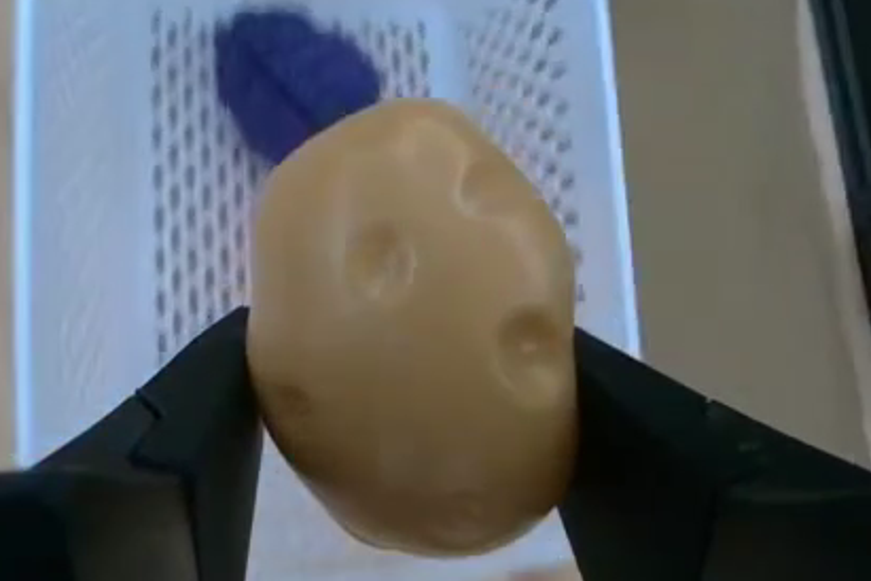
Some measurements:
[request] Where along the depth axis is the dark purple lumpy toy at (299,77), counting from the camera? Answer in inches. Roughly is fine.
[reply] 8 in
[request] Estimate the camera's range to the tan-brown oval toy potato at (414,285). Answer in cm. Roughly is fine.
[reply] 8 cm
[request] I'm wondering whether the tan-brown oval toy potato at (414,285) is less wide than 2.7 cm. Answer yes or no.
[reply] no
